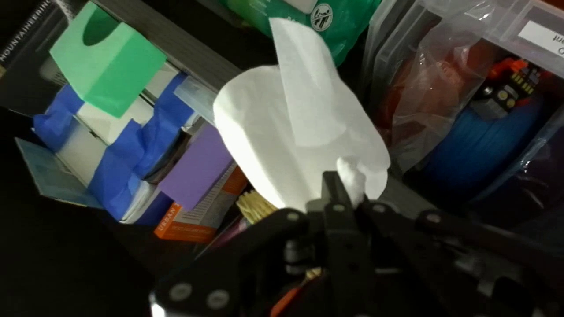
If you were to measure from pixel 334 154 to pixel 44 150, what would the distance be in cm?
39.5

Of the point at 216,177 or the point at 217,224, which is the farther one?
the point at 217,224

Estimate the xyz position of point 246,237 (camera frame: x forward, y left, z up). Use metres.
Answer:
(0.106, 0.012, -0.026)

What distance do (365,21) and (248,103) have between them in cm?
21.1

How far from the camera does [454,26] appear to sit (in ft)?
0.97

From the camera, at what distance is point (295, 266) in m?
0.12

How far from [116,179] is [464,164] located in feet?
1.32

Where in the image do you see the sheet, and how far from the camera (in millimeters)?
[260, 119], 201 millimeters

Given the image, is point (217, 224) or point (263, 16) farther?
point (217, 224)

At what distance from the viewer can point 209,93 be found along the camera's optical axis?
0.958 ft

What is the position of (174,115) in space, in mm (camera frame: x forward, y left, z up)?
(360, 120, 48)

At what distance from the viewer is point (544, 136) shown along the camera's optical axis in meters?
0.31

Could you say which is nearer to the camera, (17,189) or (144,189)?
(144,189)

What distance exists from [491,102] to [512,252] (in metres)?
0.29

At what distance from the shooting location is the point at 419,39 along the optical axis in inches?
13.38

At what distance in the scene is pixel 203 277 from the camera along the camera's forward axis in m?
0.09

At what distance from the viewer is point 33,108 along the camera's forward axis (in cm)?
58.1

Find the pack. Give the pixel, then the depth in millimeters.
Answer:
[347, 30], 355 millimeters

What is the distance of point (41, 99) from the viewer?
0.58 m
